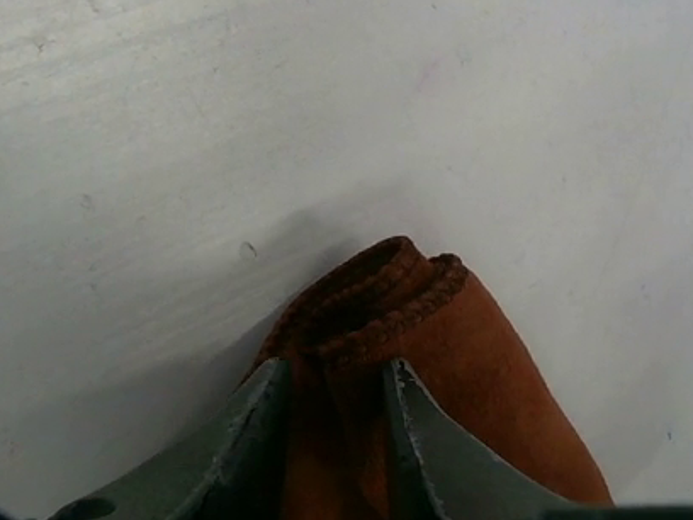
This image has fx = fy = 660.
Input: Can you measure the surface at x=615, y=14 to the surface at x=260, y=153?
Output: Roughly 149mm.
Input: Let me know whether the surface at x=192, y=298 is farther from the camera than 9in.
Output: Nope.
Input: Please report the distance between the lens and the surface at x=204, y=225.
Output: Roughly 165mm.
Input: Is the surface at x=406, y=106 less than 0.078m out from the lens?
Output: Nope.
